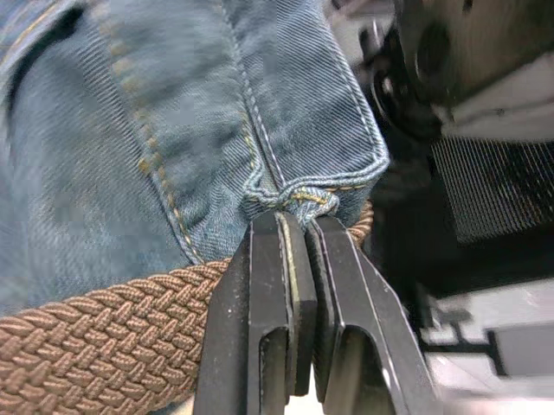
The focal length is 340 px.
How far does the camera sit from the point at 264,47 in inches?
4.89

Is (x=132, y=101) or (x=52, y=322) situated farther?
(x=132, y=101)

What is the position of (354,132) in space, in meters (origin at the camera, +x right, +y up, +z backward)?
(0.025, 0.024, -0.109)

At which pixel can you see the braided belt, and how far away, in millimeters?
[104, 333], 77 millimeters

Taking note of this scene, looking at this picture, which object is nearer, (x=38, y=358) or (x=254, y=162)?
(x=38, y=358)

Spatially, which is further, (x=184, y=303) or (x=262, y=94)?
(x=262, y=94)

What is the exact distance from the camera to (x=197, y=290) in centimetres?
8.7

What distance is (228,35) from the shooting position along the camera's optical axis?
128mm

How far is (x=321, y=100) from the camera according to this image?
0.116m

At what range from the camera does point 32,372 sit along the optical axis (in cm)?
7.0

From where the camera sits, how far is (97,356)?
75 mm

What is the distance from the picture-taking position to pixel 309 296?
65mm

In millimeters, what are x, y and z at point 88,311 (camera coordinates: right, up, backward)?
(-43, -24, -77)

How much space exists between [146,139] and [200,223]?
0.033 m

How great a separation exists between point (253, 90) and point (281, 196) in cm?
4.7

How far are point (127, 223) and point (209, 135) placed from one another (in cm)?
4.1

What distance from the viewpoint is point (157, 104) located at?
115mm

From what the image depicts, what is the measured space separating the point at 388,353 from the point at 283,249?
0.028 meters
